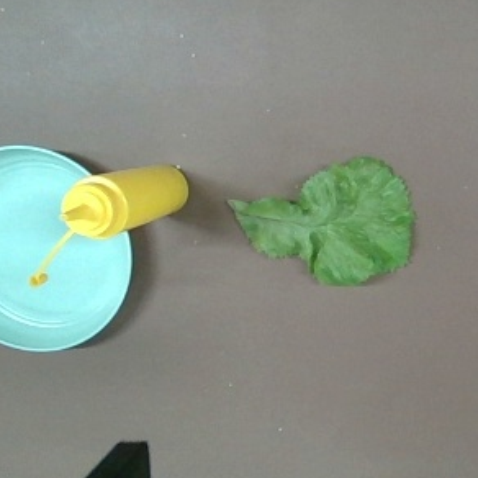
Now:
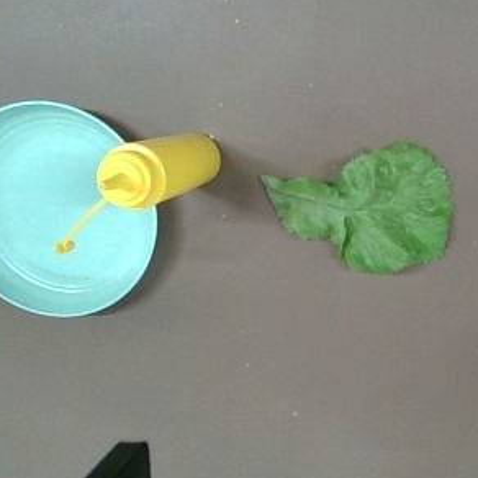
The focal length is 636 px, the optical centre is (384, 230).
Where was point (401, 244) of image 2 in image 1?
[367, 255]
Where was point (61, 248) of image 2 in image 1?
[34, 280]
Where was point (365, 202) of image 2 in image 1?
[328, 217]
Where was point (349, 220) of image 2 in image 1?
[315, 235]
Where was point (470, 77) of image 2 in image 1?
[418, 90]
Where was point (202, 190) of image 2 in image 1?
[172, 219]
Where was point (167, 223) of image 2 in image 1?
[142, 253]
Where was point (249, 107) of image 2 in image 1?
[211, 135]
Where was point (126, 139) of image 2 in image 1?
[93, 174]
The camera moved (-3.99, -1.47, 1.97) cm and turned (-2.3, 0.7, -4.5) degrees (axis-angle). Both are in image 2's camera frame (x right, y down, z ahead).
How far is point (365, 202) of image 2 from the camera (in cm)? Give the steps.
In image 1: (328, 217)
Lens distortion: small
Without the rotation = (328, 217) rotated by (2.3, -0.7, 4.5) degrees = (322, 187)
Disparity in x = 322 - 365 = -43 px
Pixels from centre = 322 - 384 = -62 px
Depth = (focal length * move right - pixels from centre * move ahead) / disparity = (636 * (-3.99) - (-62) * 1.97) / (-43) = (-2537.64 - (-122.14)) / (-43) = -2415.5 / (-43) = 56.2 cm
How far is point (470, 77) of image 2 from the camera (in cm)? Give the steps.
In image 1: (418, 90)
Lens distortion: small
Without the rotation = (418, 90) rotated by (2.3, -0.7, 4.5) degrees = (422, 66)
Disparity in x = 422 - 470 = -48 px
Pixels from centre = 422 - 384 = 38 px
Depth = (focal length * move right - pixels from centre * move ahead) / disparity = (636 * (-3.99) - 38 * 1.97) / (-48) = (-2537.64 - 74.86) / (-48) = -2612.5 / (-48) = 54.4 cm
